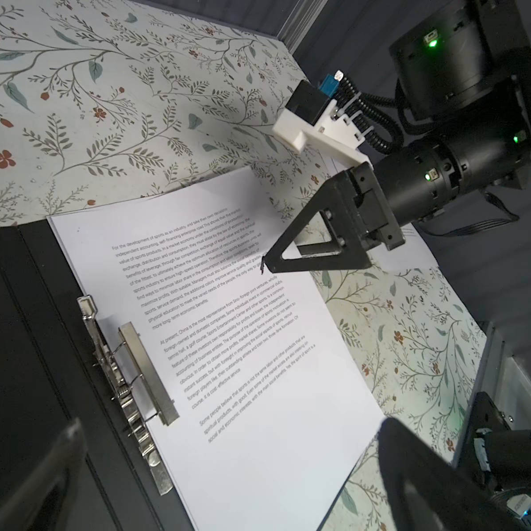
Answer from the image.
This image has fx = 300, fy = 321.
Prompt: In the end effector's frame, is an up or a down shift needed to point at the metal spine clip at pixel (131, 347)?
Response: down

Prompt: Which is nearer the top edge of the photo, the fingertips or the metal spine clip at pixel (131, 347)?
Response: the metal spine clip at pixel (131, 347)

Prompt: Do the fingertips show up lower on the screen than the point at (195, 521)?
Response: no

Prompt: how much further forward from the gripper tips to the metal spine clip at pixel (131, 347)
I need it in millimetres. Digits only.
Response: 94

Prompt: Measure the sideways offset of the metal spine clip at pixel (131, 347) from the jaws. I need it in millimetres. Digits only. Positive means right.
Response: -64

